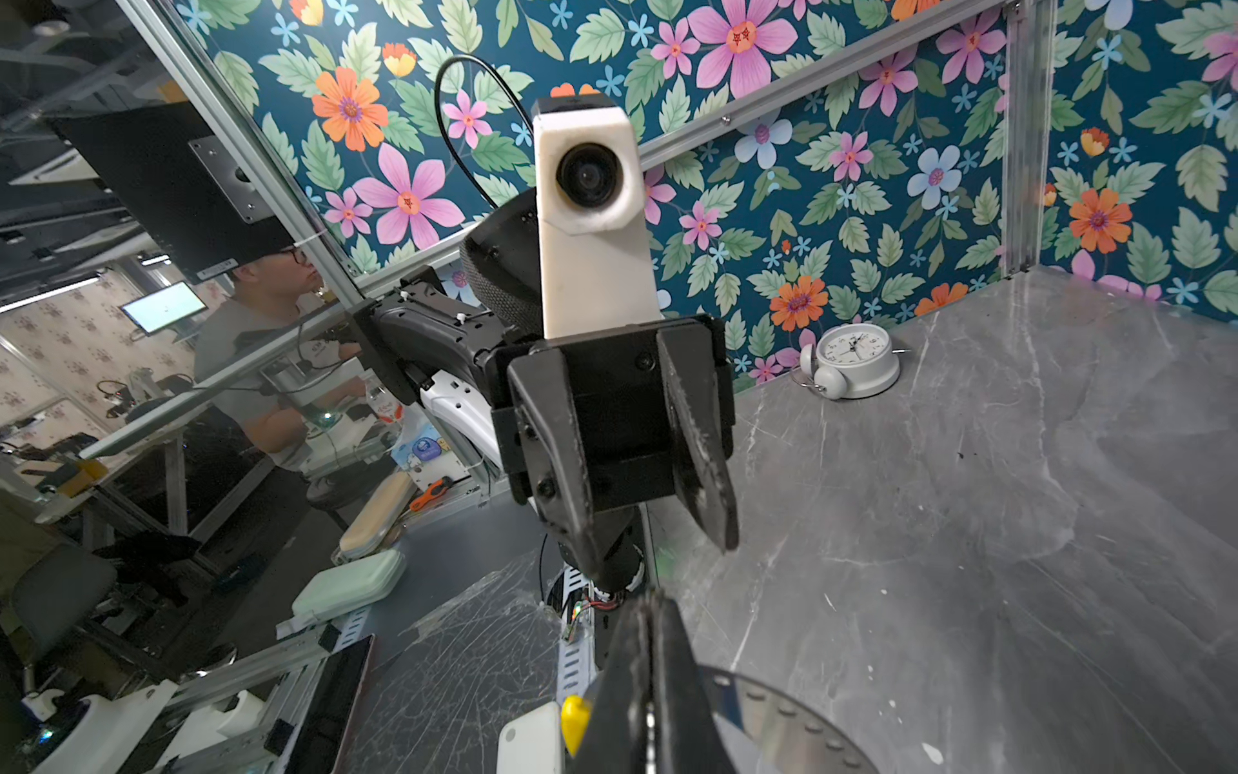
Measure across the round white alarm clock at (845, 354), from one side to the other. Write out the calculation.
Real span ≈ 11.5 cm
Opposite edges: (835, 328), (863, 396)
Apparent span = √((863 − 835)² + (396 − 328)²) = 74 px
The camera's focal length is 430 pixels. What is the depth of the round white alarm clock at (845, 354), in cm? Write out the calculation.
Depth = focal length × real span ÷ apparent span = 430 × 11.5 ÷ 74 = 66.8 cm
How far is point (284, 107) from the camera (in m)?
0.559
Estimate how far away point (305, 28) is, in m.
0.528
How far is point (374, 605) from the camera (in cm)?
67.0
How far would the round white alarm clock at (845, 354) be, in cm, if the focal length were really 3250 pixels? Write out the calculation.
Depth = focal length × real span ÷ apparent span = 3250 × 11.5 ÷ 74 = 505.1 cm
